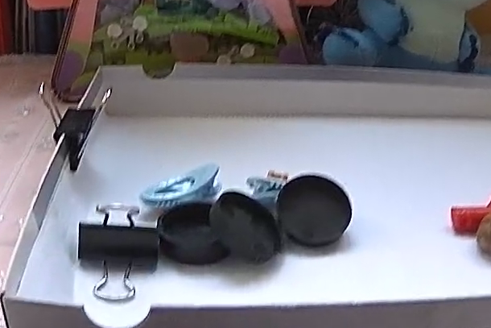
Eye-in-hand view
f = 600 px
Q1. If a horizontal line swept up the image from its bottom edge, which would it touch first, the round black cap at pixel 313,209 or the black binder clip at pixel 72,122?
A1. The round black cap

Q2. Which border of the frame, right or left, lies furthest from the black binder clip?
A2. Right

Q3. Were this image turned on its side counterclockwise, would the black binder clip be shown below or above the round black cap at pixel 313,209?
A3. Below

